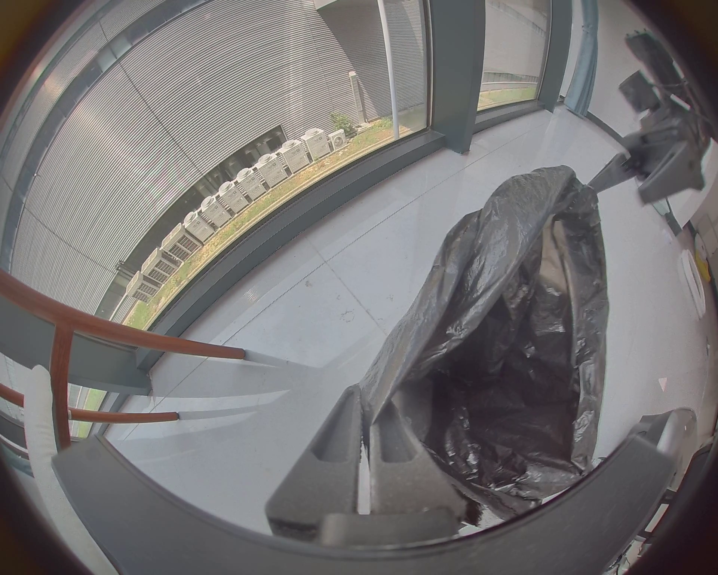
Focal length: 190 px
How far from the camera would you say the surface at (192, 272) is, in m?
0.457
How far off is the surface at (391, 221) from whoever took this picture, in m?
0.502
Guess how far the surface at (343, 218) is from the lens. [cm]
53.4
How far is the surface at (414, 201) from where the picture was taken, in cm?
51.9
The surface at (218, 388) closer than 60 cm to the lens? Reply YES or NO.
YES
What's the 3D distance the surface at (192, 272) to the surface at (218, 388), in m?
0.331
